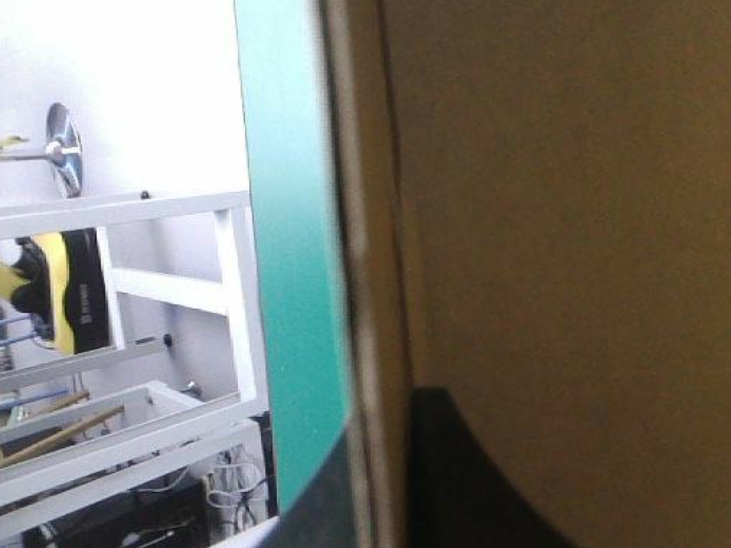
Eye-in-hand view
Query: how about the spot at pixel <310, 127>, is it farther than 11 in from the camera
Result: yes
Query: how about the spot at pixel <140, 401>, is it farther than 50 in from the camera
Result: yes
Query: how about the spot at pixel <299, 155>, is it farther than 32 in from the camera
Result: no
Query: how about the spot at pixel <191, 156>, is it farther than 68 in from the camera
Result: yes
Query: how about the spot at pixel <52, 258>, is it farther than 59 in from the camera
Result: yes
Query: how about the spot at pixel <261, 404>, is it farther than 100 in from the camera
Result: no
